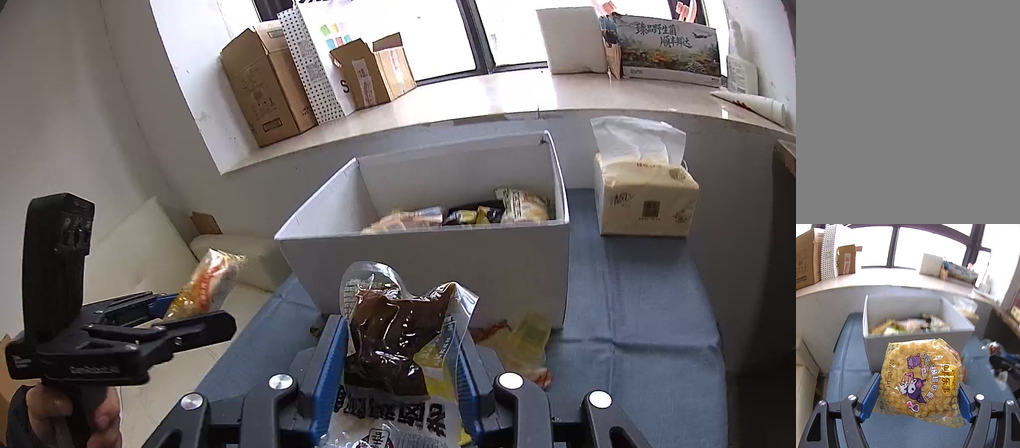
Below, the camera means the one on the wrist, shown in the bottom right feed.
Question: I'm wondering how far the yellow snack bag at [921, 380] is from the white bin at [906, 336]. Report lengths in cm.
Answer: roughly 14.4cm

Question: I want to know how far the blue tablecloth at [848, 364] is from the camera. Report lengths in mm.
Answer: It's about 277mm away.

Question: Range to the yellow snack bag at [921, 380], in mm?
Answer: It's 87mm away.

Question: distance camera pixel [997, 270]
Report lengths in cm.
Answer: The depth is 54.5cm.

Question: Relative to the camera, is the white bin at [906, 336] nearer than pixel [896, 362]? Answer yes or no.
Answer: no

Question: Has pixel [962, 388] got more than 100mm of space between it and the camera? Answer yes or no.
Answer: no

